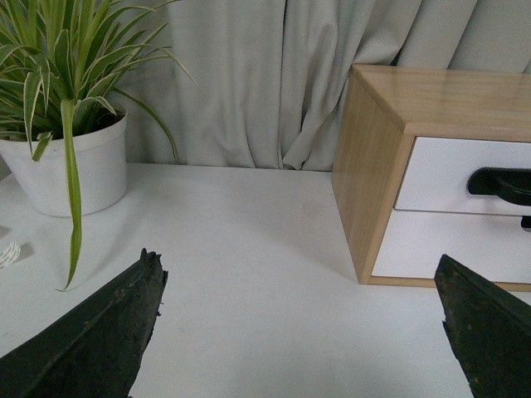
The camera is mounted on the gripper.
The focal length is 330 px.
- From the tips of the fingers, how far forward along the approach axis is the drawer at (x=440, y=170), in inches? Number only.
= 8.4
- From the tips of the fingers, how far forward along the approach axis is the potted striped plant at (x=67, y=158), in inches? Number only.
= 10.2
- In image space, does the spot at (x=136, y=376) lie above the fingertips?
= Nope
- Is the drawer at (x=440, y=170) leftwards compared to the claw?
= Nope
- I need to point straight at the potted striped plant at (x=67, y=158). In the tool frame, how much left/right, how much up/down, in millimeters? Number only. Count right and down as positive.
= [-228, 71]
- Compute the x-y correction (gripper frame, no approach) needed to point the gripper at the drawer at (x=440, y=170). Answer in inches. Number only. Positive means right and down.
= [6.3, 2.6]
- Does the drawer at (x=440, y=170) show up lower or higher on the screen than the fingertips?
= Higher
